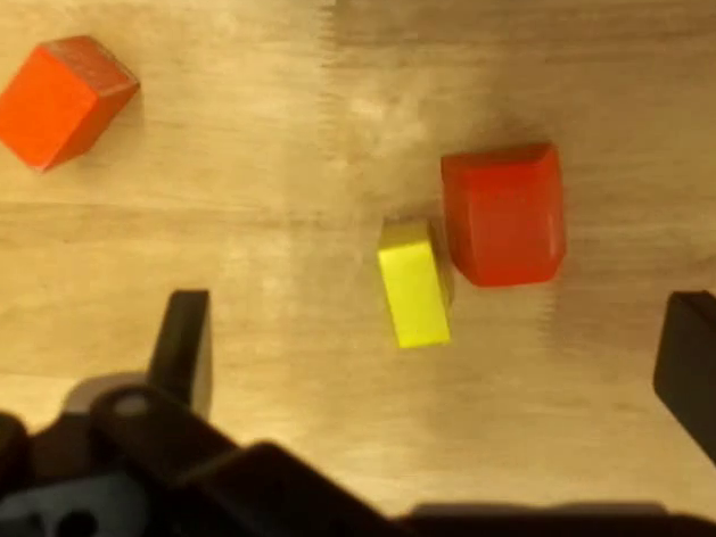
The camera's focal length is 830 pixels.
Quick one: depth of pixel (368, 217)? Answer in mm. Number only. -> 309
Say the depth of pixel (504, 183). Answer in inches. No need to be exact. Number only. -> 10
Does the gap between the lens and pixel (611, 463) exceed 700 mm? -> No.
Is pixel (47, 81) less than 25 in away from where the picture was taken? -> Yes.
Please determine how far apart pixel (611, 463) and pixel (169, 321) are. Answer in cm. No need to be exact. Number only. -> 24
